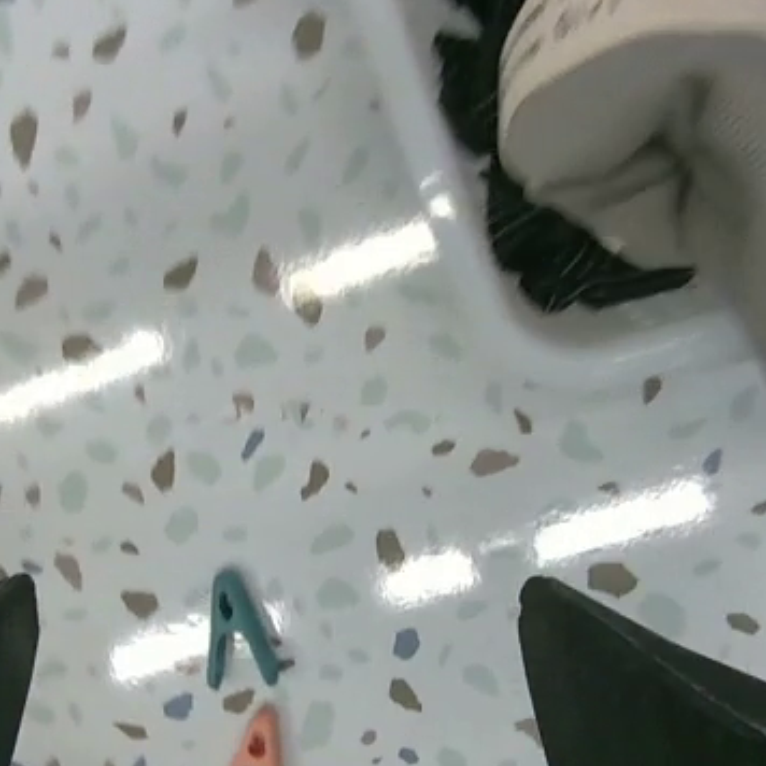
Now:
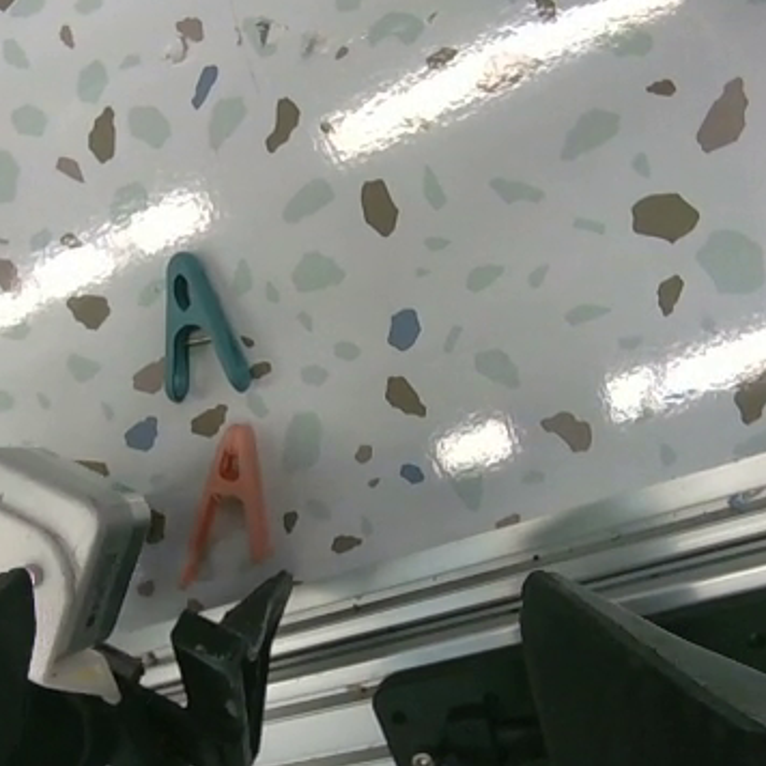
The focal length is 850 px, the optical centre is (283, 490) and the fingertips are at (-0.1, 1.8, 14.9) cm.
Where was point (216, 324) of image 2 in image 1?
[252, 628]
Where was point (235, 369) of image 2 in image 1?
[266, 664]
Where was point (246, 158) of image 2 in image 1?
[283, 501]
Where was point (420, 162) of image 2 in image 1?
[424, 519]
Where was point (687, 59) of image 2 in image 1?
[628, 469]
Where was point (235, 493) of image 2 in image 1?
out of view
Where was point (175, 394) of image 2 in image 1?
[212, 682]
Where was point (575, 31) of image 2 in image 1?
[546, 441]
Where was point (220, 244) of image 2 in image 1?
[257, 564]
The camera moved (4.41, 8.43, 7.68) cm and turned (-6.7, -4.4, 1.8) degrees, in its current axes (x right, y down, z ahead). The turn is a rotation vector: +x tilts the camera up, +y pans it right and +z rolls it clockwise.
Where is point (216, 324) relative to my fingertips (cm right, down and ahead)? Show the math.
Same point in image 1: (252, 628)
Lens distortion: small
Corrected for the turn = (252, 628) rotated by (6.7, 4.4, -1.8) degrees = (320, 527)
Parallax in y = 527 - 324 = 203 px
Pixels from centre = 527 - 490 = 37 px
Depth = (focal length · move down - pixels from centre · move ahead) / parallax = (850 · 8.43 - 37 · 7.68) / 203 = (7165.5 - 284.16) / 203 = 6881.34 / 203 = 33.9 cm
Right of the camera = (x - centre x) · depth / focal length = (216 - 283) · 33.9 / 850 = -2.7 cm
Down from the camera = (y - centre y) · depth / focal length = (324 - 490) · 33.9 / 850 = -6.6 cm
From the fingertips = (right, down, depth) - fingertips = (-2.7, -6.6, 33.9) - (-0.1, 1.8, 14.9) = (-2.6, -8.4, 19.0) cm
Between the fingers? no
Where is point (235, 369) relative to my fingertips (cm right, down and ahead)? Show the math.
Same point in image 1: (266, 664)
Lens distortion: small
Corrected for the turn = (266, 664) rotated by (6.7, 4.4, -1.8) degrees = (335, 562)
Parallax in y = 562 - 369 = 193 px
Pixels from centre = 562 - 490 = 72 px
Depth = (focal length · move down - pixels from centre · move ahead) / parallax = (850 · 8.43 - 72 · 7.68) / 193 = (7165.5 - 552.96) / 193 = 6612.54 / 193 = 34.3 cm
Right of the camera = (x - centre x) · depth / focal length = (235 - 283) · 34.3 / 850 = -1.9 cm
Down from the camera = (y - centre y) · depth / focal length = (369 - 490) · 34.3 / 850 = -4.9 cm
From the fingertips = (right, down, depth) - fingertips = (-1.9, -4.9, 34.3) - (-0.1, 1.8, 14.9) = (-1.8, -6.7, 19.4) cm
Between the fingers? no
